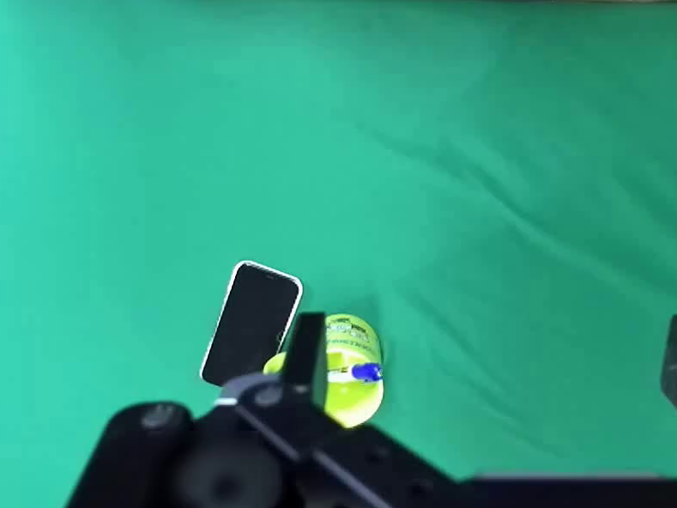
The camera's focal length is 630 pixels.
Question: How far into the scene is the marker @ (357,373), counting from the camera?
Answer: 58.8 cm

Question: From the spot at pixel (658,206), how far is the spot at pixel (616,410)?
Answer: 23.9 cm

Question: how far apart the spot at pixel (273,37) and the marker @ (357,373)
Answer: 33.1 cm

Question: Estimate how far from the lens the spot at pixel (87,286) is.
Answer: 69.6 cm

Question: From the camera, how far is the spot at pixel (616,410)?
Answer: 70.0 cm

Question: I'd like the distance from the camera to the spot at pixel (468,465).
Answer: 73.0 cm

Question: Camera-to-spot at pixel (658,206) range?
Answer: 63.5 cm

